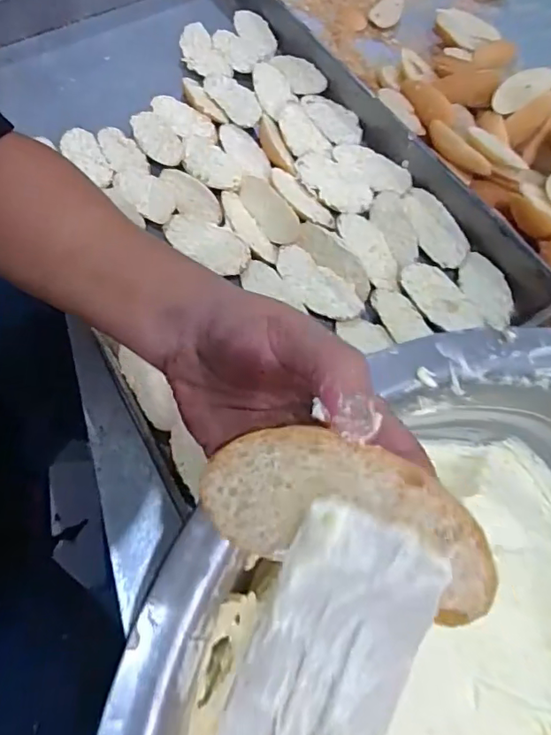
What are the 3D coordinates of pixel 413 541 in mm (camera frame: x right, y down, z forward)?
(41, 49, 188)

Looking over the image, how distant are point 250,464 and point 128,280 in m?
0.13

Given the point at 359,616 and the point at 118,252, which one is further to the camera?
the point at 118,252

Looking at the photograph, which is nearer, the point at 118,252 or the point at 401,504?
the point at 401,504

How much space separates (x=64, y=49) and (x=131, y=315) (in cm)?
47.5

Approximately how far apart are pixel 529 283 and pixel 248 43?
40.8 centimetres

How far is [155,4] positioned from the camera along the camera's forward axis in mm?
552

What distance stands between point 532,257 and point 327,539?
1.250 feet

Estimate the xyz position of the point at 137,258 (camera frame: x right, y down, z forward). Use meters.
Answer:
(-0.078, -0.063, 0.270)

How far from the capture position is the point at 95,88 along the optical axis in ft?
1.71

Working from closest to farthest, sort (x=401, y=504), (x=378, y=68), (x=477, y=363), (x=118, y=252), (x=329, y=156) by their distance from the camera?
(x=401, y=504) → (x=118, y=252) → (x=477, y=363) → (x=329, y=156) → (x=378, y=68)

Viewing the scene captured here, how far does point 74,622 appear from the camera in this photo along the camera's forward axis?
487mm

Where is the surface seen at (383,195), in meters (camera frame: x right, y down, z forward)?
(0.109, -0.182, 0.502)

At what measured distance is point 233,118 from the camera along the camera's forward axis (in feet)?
1.67

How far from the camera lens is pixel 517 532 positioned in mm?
430

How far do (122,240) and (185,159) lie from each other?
10.07 inches

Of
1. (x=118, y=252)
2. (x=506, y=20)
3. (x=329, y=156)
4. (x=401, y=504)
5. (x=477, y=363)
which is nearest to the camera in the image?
(x=401, y=504)

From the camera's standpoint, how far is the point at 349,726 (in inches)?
7.94

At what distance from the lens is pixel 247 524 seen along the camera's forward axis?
19.1 cm

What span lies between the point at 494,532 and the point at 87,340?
347mm

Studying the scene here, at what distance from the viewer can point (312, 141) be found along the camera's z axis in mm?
511

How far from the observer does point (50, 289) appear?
0.28 meters

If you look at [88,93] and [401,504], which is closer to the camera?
[401,504]
